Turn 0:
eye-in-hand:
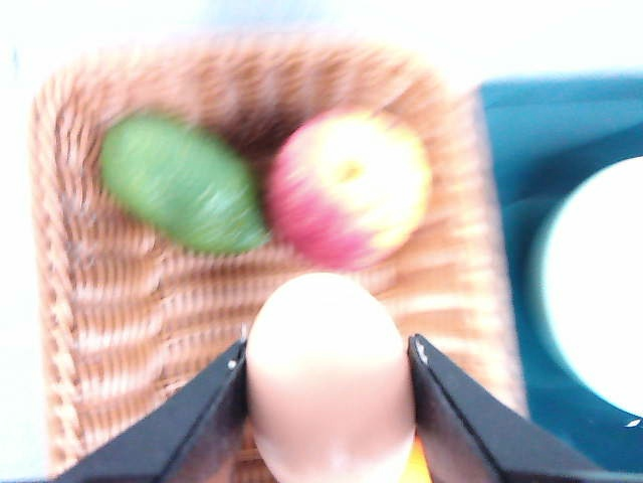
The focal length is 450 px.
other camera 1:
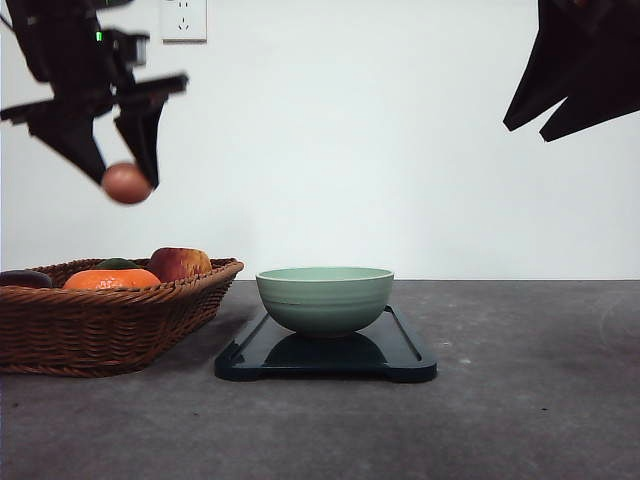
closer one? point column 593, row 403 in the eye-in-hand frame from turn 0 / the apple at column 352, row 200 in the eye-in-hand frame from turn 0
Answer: the apple at column 352, row 200 in the eye-in-hand frame from turn 0
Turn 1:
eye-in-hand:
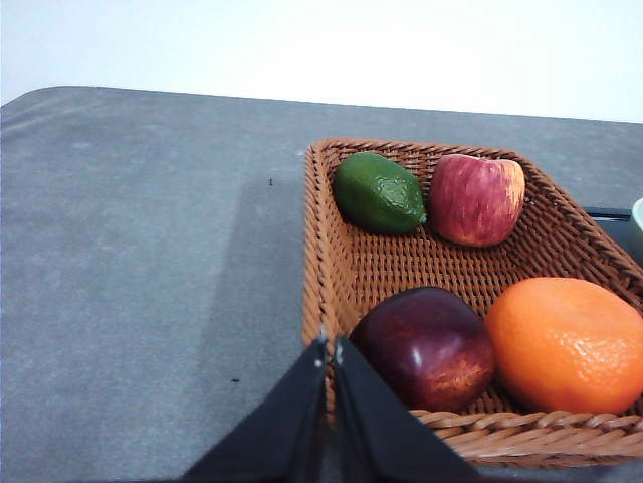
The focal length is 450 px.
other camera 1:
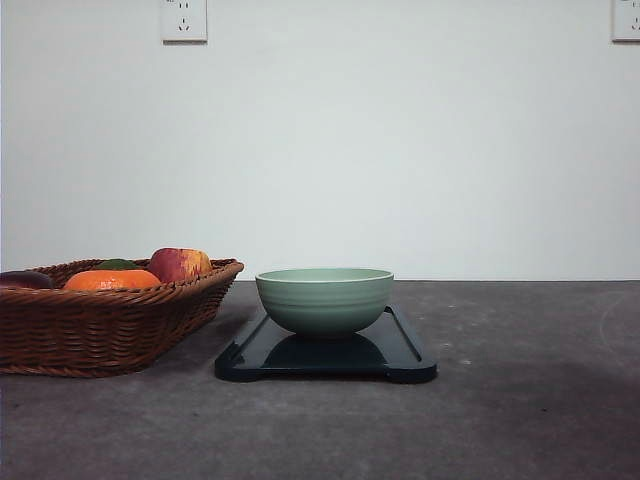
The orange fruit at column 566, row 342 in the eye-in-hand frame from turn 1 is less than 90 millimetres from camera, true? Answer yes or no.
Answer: no
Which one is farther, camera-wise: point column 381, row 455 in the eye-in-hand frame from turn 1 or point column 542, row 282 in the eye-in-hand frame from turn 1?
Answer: point column 542, row 282 in the eye-in-hand frame from turn 1
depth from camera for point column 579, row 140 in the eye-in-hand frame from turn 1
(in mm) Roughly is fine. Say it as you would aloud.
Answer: six hundred fifty-six millimetres
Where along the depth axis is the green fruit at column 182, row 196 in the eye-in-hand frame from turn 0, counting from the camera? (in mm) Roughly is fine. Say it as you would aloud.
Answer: two hundred eight millimetres
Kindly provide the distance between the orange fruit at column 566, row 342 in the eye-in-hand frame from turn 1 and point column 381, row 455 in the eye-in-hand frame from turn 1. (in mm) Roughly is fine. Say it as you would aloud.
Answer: one hundred sixty-six millimetres
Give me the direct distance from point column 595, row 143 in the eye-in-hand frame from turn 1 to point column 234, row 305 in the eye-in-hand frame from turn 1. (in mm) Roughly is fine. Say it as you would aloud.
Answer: five hundred eighty-six millimetres
